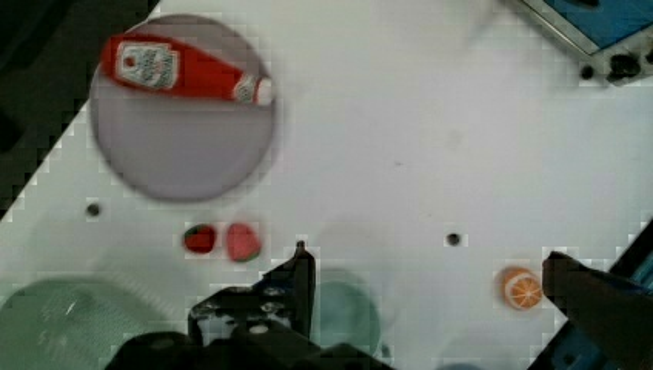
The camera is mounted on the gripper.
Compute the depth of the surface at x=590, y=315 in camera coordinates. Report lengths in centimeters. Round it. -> 14 cm
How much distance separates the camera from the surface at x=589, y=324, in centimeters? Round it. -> 14 cm
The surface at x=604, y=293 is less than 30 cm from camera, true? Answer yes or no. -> Yes
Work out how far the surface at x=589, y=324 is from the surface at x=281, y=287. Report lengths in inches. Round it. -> 4 in
